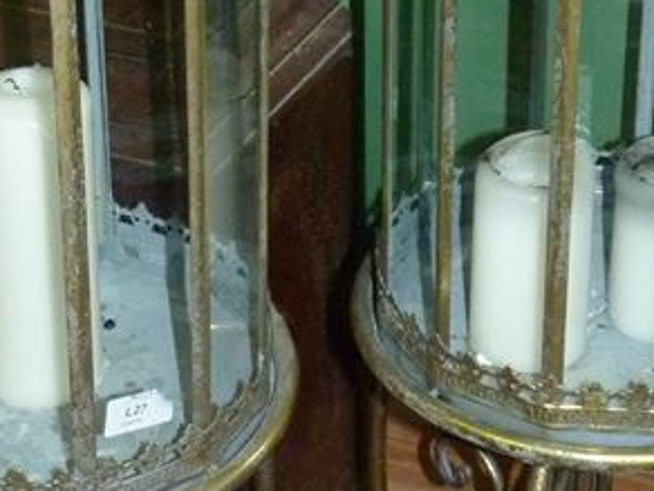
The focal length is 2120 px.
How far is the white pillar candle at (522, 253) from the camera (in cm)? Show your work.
Opposite edges: (537, 131), (525, 376)
Actual size ≈ 16.0 cm
Size in the image = √((537 − 525)² + (376 − 131)²) = 245 px
Distance = focal length × actual size ÷ size in the image = 2120 × 16.0 ÷ 245 = 138.4 cm
